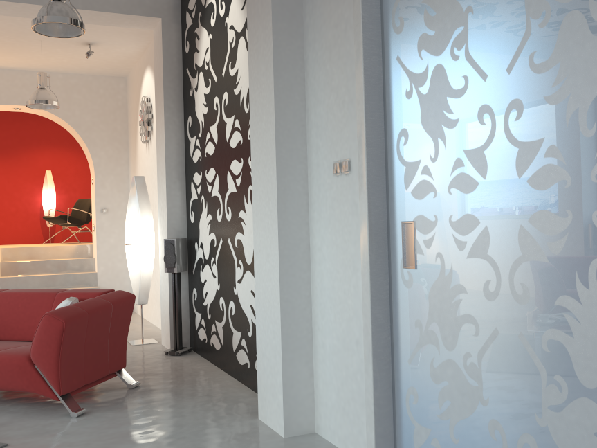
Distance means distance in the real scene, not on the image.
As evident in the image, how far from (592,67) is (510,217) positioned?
58 centimetres

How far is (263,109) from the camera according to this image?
3.65 meters

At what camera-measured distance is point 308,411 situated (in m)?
3.56

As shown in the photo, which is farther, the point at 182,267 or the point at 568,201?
the point at 182,267

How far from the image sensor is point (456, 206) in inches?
100

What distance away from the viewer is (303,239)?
3563 mm

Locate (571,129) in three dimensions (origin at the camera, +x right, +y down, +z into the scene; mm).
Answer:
(884, -308, 2019)

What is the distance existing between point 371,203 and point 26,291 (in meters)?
3.30

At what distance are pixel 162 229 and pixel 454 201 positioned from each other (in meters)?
4.22

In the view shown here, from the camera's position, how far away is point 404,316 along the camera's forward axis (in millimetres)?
2897

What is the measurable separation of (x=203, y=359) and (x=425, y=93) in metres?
3.74

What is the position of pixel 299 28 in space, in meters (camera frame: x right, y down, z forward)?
(0.01, -1.14, 3.57)

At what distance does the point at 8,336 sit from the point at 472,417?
3.76 metres

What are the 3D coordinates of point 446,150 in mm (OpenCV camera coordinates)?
(619, -307, 2587)

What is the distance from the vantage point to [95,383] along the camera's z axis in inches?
172

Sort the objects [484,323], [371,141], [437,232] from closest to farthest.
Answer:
[484,323]
[437,232]
[371,141]

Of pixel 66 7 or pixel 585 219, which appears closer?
pixel 585 219

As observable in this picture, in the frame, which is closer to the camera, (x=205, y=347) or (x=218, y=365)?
(x=218, y=365)

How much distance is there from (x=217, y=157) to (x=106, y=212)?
4.39 metres

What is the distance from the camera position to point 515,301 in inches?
88.9

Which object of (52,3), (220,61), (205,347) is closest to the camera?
(52,3)

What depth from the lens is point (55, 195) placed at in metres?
11.3

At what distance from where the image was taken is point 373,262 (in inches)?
117
